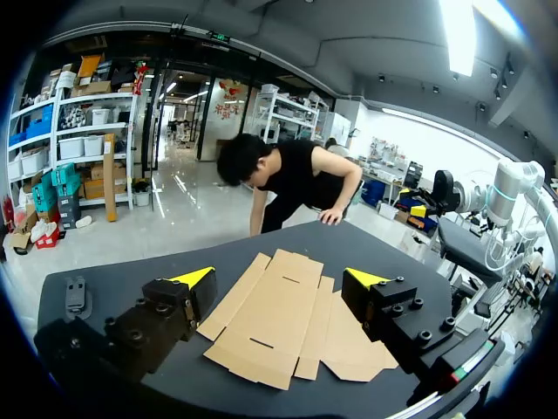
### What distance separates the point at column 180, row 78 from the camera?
approx. 325.5 cm

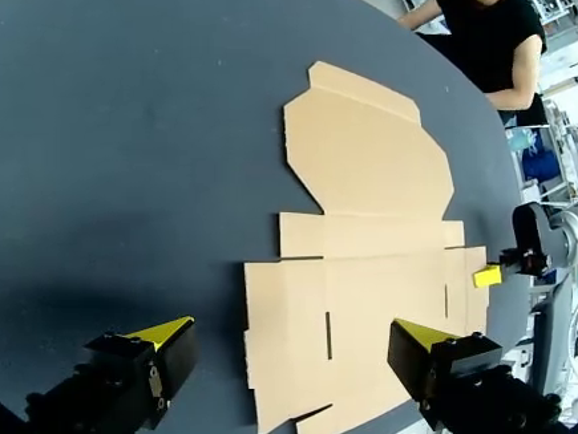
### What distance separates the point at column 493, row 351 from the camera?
approx. 5.9 cm

